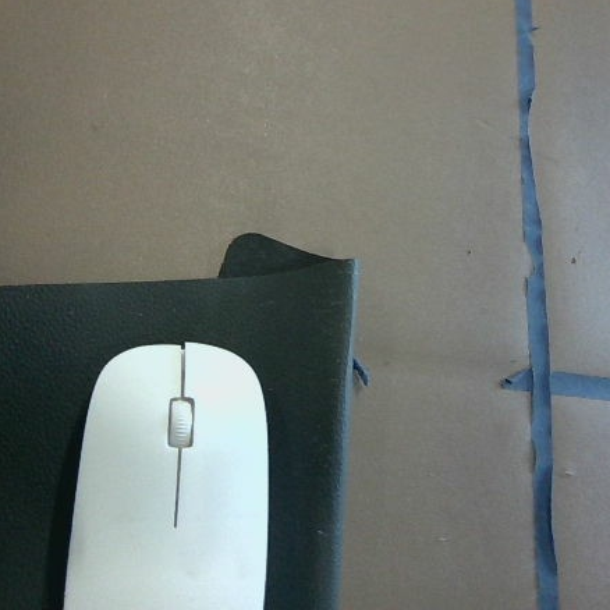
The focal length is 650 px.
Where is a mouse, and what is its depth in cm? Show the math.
Position in the image: (170, 506)
Edges: (78, 476), (268, 476)
Size in pixels = 268 − 78 = 190 px
True size ≈ 5.6 cm
Distance = focal length × true size / size in pixels = 650 × 5.6 / 190 = 19.2 cm
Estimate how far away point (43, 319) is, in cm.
21.7
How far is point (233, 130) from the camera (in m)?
0.262
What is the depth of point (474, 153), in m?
0.297
